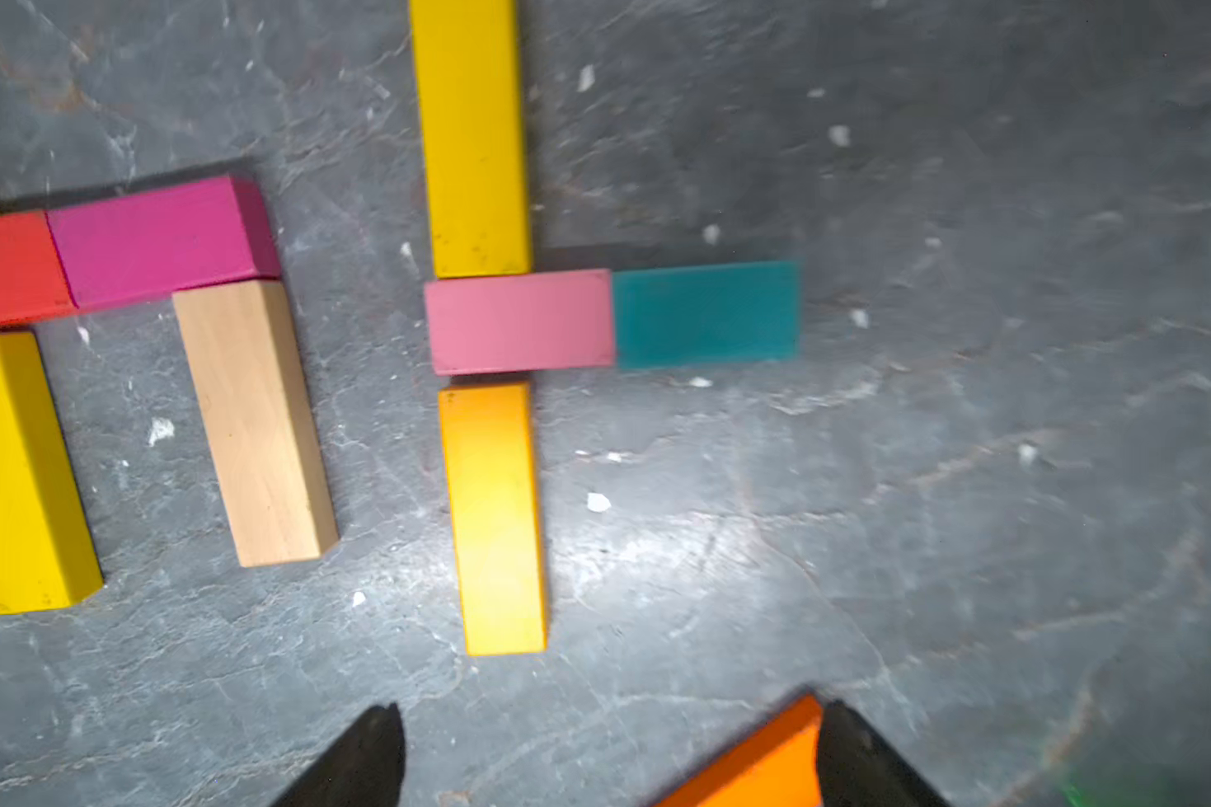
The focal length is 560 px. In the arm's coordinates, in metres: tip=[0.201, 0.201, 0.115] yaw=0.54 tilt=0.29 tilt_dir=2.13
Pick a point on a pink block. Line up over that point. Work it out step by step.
Pink block: pixel (517, 321)
Spot straight below the gripper: (628, 509)
Gap right in the image: about -0.036 m
Gap up in the image: about 0.062 m
Image right, in the arm's axes = (cos(yaw), sin(yaw)) = (cos(0.54), sin(0.54)) = (0.858, 0.514)
Image up, in the arm's axes = (-sin(yaw), cos(yaw)) = (-0.514, 0.858)
Move = gap right * image right + gap up * image up = -0.036 * (0.858, 0.514) + 0.062 * (-0.514, 0.858) = (-0.063, 0.035) m
Target = tip + move = (0.201, 0.201) + (-0.063, 0.035) = (0.138, 0.236) m
Distance to move = sqrt((-0.063)^2 + 0.035^2) = 0.072 m
Lined up to begin with (within 0.02 m)? 0.072 >= 0.02, so no
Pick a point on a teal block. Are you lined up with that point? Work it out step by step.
Teal block: pixel (706, 313)
Spot straight below the gripper: (628, 509)
Gap right in the image: about 0.023 m
Gap up in the image: about 0.066 m
Image right, in the arm's axes = (cos(yaw), sin(yaw)) = (cos(0.54), sin(0.54)) = (0.858, 0.514)
Image up, in the arm's axes = (-sin(yaw), cos(yaw)) = (-0.514, 0.858)
Move = gap right * image right + gap up * image up = 0.023 * (0.858, 0.514) + 0.066 * (-0.514, 0.858) = (-0.014, 0.068) m
Target = tip + move = (0.201, 0.201) + (-0.014, 0.068) = (0.187, 0.269) m
Distance to move = sqrt((-0.014)^2 + 0.068^2) = 0.069 m
Lined up (within 0.02 m)? 0.069 >= 0.02, so no
